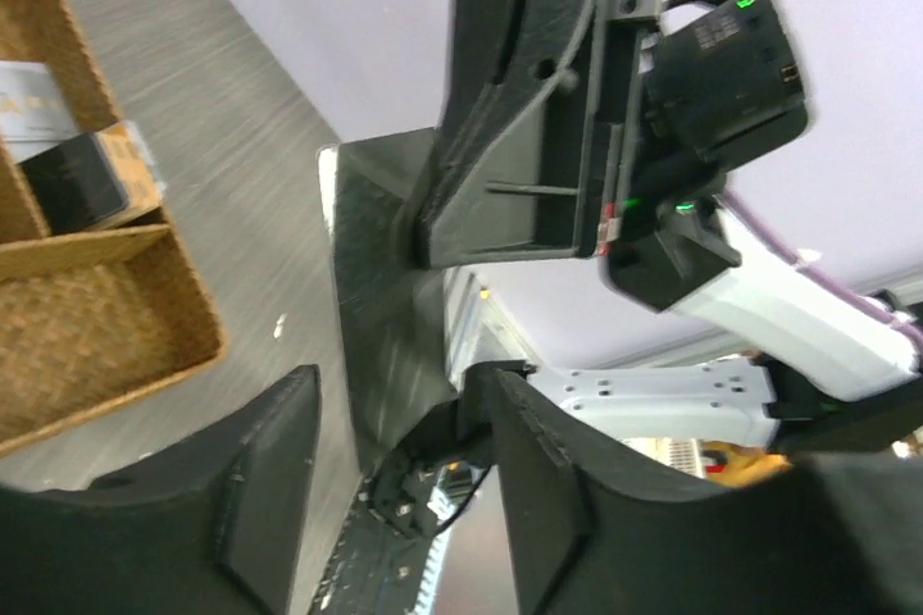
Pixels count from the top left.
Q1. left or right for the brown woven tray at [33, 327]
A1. Left.

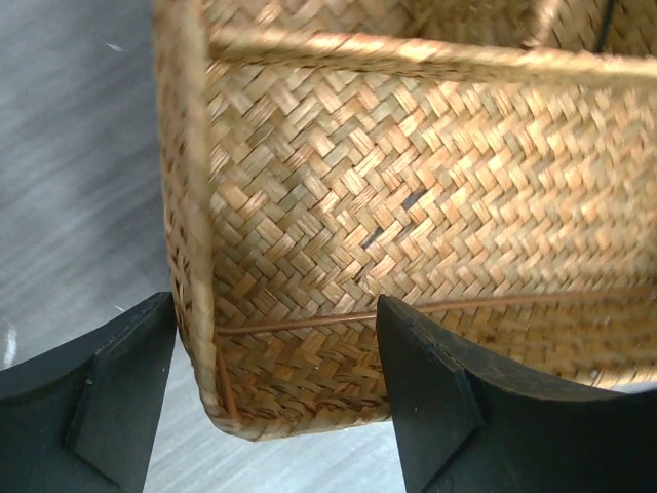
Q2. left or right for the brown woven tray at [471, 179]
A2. Right.

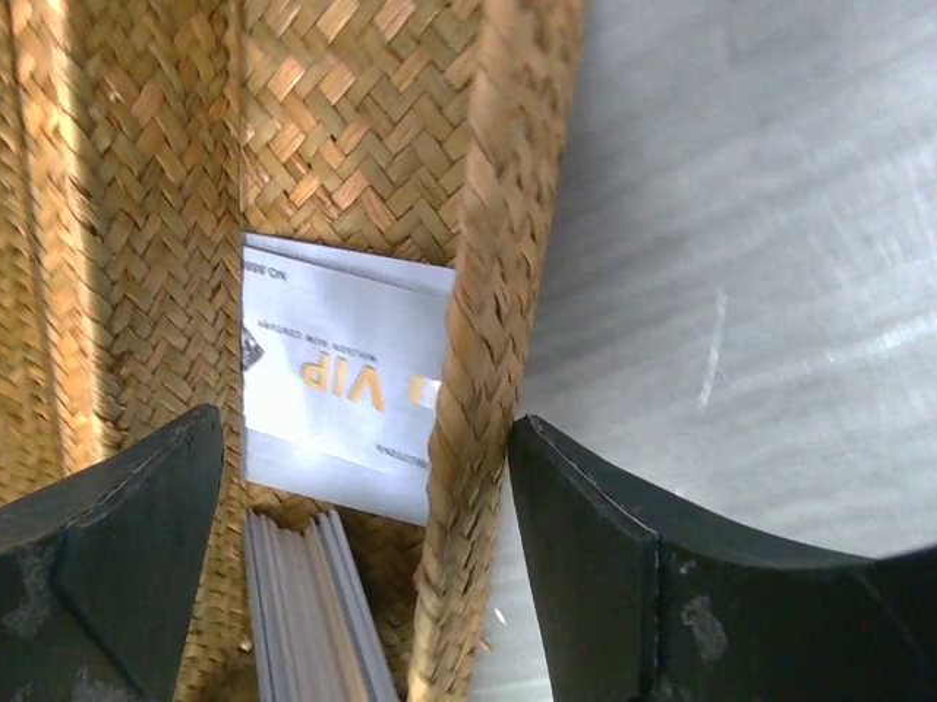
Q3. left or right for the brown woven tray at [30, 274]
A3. Left.

